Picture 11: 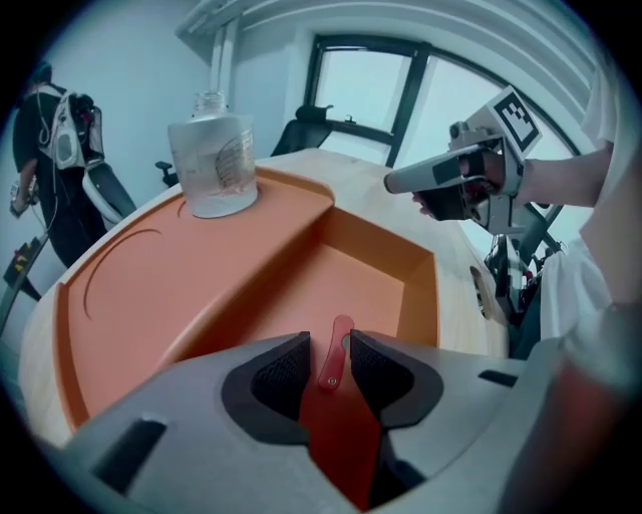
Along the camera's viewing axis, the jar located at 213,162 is 77 mm out.
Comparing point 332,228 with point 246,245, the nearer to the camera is point 246,245.
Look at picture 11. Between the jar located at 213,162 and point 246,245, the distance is 61 mm.
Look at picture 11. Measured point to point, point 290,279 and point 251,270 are 68 mm apart.
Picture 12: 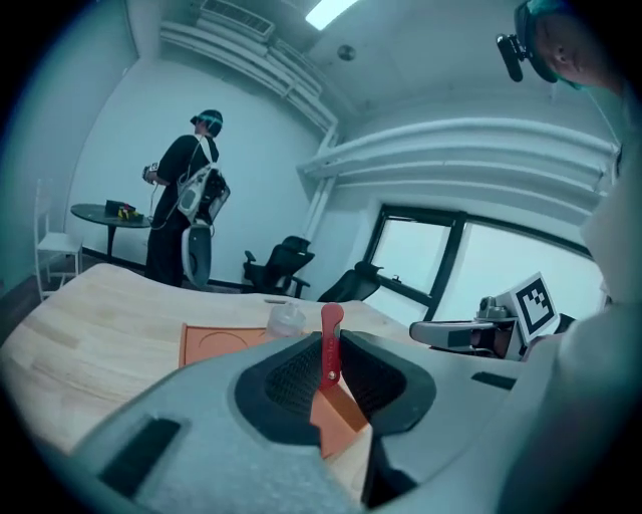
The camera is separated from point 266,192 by 1905 mm.
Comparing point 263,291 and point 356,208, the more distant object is point 356,208.
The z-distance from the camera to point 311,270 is 2122 mm.
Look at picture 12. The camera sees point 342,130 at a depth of 2023 mm.
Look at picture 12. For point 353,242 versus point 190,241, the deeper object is point 353,242.
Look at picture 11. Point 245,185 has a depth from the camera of 107 mm.
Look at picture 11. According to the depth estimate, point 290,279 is 147 mm from the camera.
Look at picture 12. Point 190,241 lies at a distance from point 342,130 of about 2580 mm.
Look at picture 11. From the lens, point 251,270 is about 81 mm away.
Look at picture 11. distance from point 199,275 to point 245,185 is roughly 77 mm
